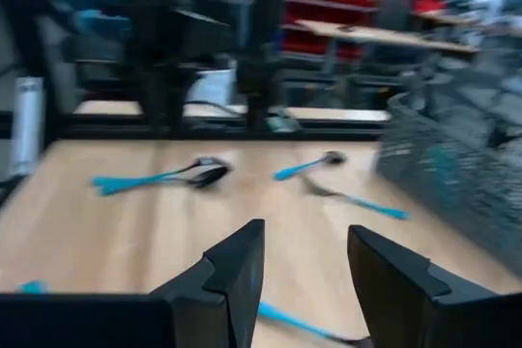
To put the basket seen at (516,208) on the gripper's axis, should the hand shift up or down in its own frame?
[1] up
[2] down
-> 2
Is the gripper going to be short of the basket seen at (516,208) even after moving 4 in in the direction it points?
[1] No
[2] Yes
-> 2
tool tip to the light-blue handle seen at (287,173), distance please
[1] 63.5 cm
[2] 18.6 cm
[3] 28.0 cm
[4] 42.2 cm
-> 4
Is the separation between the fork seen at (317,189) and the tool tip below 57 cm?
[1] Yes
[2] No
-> 1
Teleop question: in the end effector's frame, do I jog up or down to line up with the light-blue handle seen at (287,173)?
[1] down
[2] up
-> 1
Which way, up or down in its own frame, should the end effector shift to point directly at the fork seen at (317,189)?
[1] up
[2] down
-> 2
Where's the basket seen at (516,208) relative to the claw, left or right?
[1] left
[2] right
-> 2
